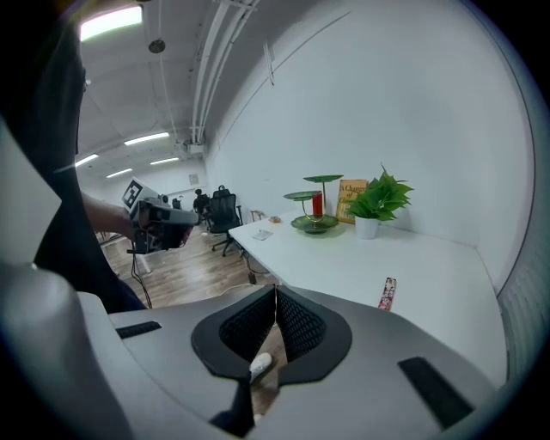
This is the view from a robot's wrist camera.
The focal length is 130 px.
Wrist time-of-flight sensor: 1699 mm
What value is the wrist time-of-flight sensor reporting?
1699 mm
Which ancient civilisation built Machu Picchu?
The Inca
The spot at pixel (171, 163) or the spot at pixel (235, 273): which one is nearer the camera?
The closer one is the spot at pixel (235, 273).
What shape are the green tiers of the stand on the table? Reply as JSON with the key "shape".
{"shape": "round"}
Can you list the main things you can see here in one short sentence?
I can see a white table with a potted plant, a green tiered stand, a red object and a small colourful strip, plus an office chair and ceiling lights.
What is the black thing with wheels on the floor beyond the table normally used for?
Sitting on
